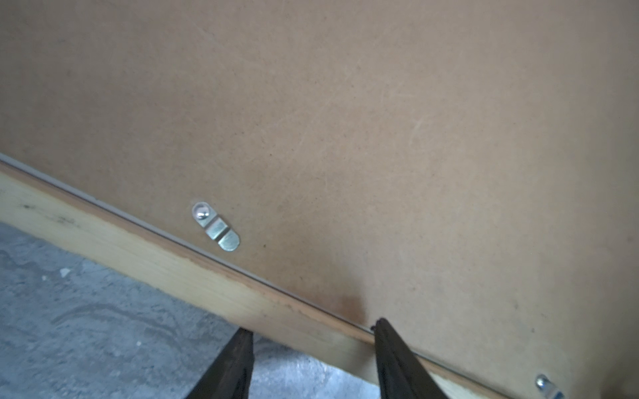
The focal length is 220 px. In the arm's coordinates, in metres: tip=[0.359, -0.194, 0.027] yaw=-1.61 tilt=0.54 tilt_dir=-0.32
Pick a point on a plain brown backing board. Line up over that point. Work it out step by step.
Plain brown backing board: pixel (407, 143)
Where the gripper would land: (311, 335)
Error right in the image: about 0.050 m
Error up in the image: about 0.081 m
Image right, in the arm's axes = (cos(yaw), sin(yaw)) = (cos(-1.61), sin(-1.61)) = (-0.039, -0.999)
Image up, in the arm's axes = (-sin(yaw), cos(yaw)) = (0.999, -0.039)
Move = error right * image right + error up * image up = 0.050 * (-0.039, -0.999) + 0.081 * (0.999, -0.039) = (0.079, -0.053) m
New position = tip + move = (0.359, -0.194) + (0.079, -0.053) = (0.438, -0.247) m
Length of the move = sqrt(0.079^2 + (-0.053)^2) = 0.095 m
Already lined up (within 0.02 m)? 0.095 >= 0.02, so no
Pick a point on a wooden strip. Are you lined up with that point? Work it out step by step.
Wooden strip: pixel (50, 213)
Where the gripper would land: (311, 335)
Error right in the image: about -0.094 m
Error up in the image: about 0.047 m
Image right, in the arm's axes = (cos(yaw), sin(yaw)) = (cos(-1.61), sin(-1.61)) = (-0.039, -0.999)
Image up, in the arm's axes = (-sin(yaw), cos(yaw)) = (0.999, -0.039)
Move = error right * image right + error up * image up = -0.094 * (-0.039, -0.999) + 0.047 * (0.999, -0.039) = (0.051, 0.092) m
New position = tip + move = (0.359, -0.194) + (0.051, 0.092) = (0.410, -0.102) m
Length of the move = sqrt(0.051^2 + 0.092^2) = 0.105 m
Lined up (within 0.02 m)? 0.105 >= 0.02, so no
